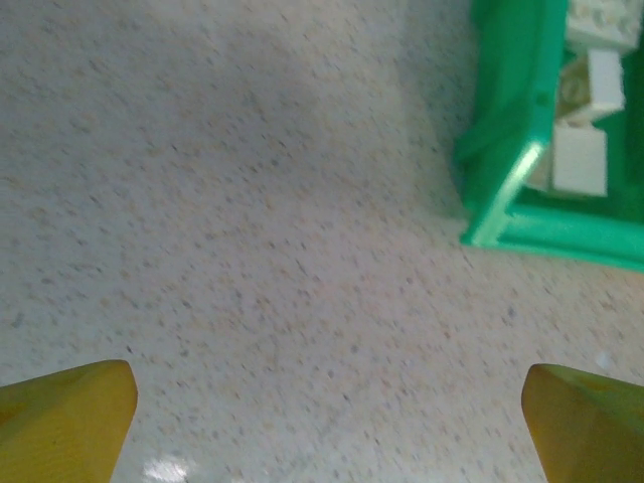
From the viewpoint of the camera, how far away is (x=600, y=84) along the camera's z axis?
208 mm

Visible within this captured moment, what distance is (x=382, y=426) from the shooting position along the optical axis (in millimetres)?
215

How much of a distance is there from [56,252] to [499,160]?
0.23 m

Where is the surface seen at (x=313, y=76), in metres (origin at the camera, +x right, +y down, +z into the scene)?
(-0.005, -0.096, 0.228)

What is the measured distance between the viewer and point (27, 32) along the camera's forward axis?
21.4cm

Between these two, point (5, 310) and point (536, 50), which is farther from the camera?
point (5, 310)

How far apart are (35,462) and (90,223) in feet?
0.56

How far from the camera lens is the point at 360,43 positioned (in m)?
0.23

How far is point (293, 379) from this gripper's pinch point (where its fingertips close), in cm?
12.8

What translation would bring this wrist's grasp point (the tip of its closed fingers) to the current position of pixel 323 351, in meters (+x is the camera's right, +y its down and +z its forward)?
(0.000, 0.027, 0.122)

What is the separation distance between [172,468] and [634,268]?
0.871ft

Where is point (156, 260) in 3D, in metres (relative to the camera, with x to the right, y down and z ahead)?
(-0.089, 0.010, 0.211)

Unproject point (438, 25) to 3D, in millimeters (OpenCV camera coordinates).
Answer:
(72, -132, 239)

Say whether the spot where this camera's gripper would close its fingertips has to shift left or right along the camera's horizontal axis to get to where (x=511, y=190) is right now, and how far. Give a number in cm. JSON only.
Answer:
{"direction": "right", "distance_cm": 8.3}

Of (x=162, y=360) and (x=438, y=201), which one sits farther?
(x=438, y=201)

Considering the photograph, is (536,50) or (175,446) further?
(175,446)

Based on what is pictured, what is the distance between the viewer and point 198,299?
8.31 inches

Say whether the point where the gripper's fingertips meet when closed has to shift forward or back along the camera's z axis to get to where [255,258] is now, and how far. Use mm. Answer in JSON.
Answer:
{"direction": "forward", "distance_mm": 123}

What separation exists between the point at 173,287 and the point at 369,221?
0.11 metres

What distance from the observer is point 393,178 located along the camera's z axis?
0.23 metres

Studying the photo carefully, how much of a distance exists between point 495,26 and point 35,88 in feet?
0.84

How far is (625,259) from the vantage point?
0.665 feet

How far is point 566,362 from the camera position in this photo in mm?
229

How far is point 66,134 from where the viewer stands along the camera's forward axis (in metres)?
0.21

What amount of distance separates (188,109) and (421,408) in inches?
8.36
